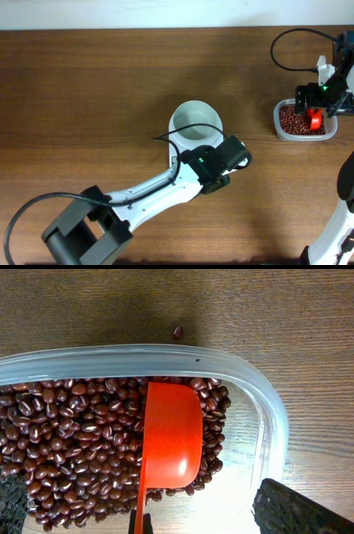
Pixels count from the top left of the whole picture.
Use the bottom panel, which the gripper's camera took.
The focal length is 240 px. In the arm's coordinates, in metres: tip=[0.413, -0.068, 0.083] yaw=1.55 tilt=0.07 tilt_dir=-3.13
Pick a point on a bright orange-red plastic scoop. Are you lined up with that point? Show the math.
Bright orange-red plastic scoop: at (168, 438)
Where the gripper would land: (144, 459)
Error right in the image ≈ 0.012 m
Error up in the image ≈ 0.009 m
Image right, in the arm's axes = (cos(yaw), sin(yaw)) = (cos(1.55), sin(1.55)) = (0.021, 1.000)
Image up, in the arm's axes = (-sin(yaw), cos(yaw)) = (-1.000, 0.021)
Move = error right × image right + error up × image up = 0.012 × (0.021, 1.000) + 0.009 × (-1.000, 0.021) = (-0.009, 0.012) m
Target = tip + move = (0.413, -0.068) + (-0.009, 0.012) = (0.404, -0.056) m
Length of the move = √((-0.009)² + 0.012²) = 0.015 m
Lined up (within 0.02 m)? 0.015 < 0.02, so yes
